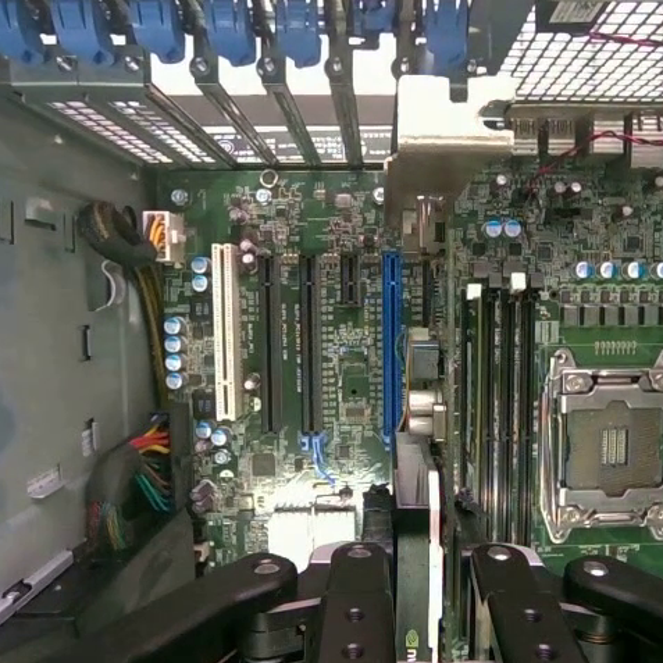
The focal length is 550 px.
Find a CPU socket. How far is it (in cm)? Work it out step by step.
Position in the image: (612, 423)
Edge pixels: (612, 369), (612, 526)
Span in pixels = 526 − 369 = 157 px
Actual span ≈ 8.3 cm
Depth = focal length × actual span ÷ span in pixels = 550 × 8.3 ÷ 157 = 29.1 cm
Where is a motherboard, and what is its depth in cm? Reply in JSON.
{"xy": [596, 302], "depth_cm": 28.0}
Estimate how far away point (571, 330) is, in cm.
28.1
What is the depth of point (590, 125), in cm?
25.0
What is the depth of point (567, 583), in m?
0.099
